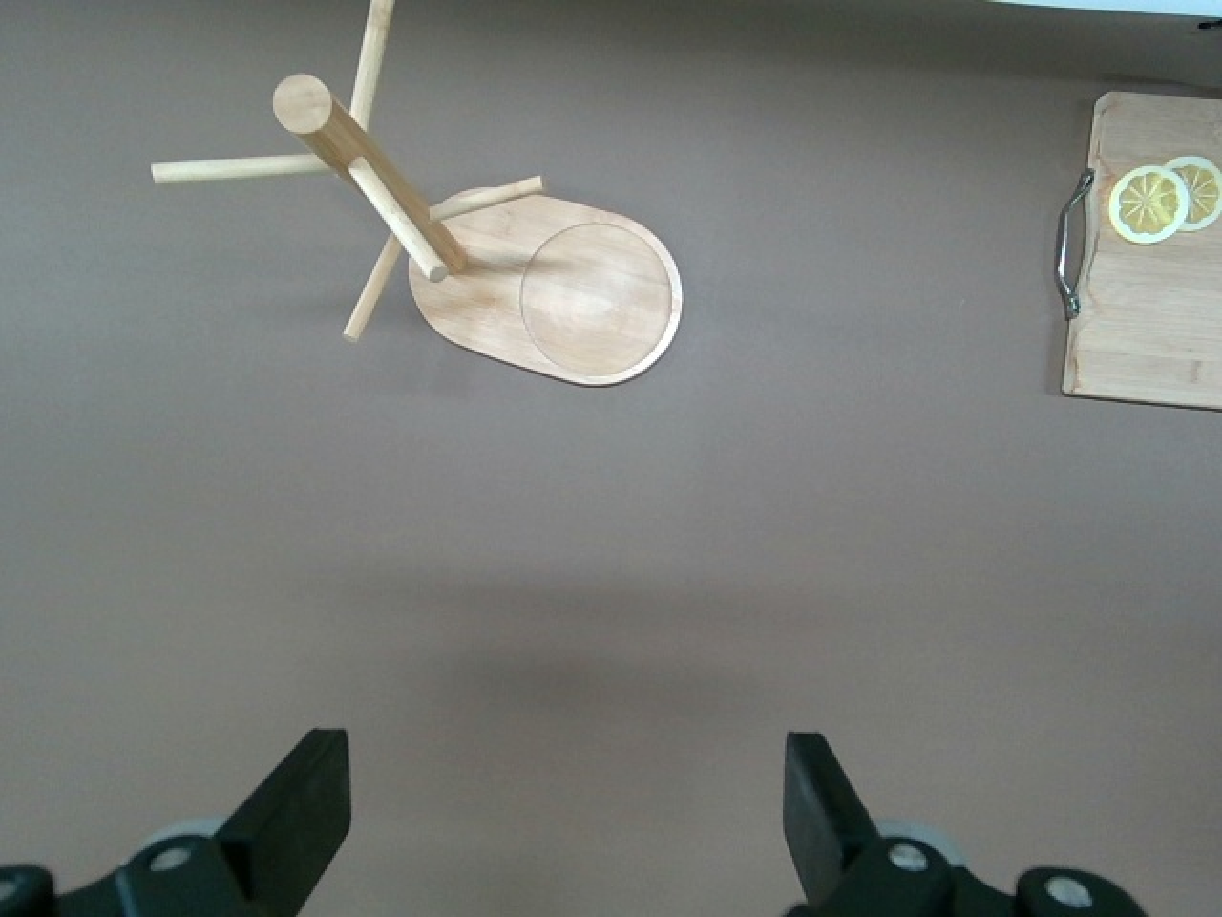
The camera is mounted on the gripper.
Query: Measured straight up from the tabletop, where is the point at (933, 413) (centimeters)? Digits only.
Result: 0.0
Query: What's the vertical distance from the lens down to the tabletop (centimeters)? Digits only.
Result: 59.6
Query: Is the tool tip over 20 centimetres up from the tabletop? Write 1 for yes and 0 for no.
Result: 1
